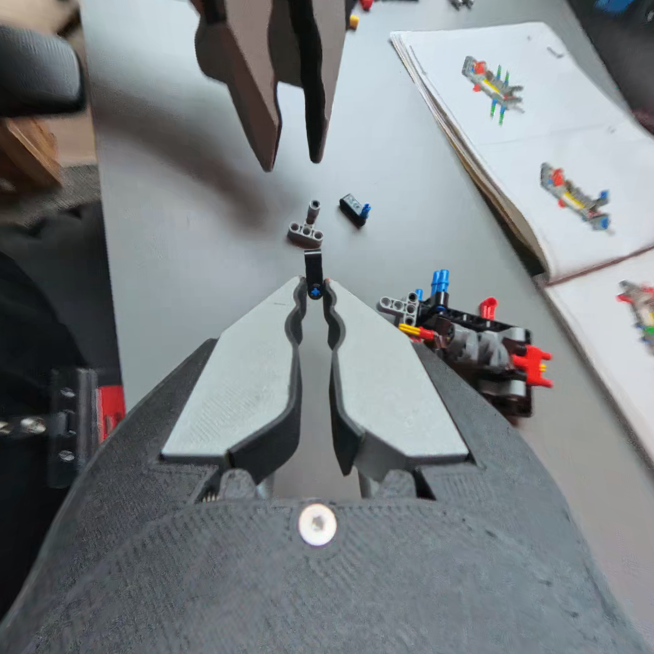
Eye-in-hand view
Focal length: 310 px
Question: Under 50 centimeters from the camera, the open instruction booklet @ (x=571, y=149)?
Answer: Yep

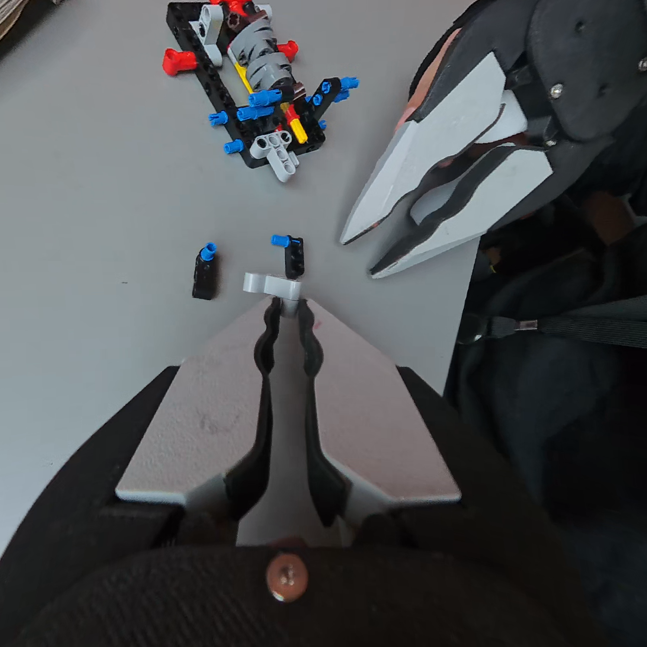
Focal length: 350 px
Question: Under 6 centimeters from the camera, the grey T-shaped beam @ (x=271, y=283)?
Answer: Nope

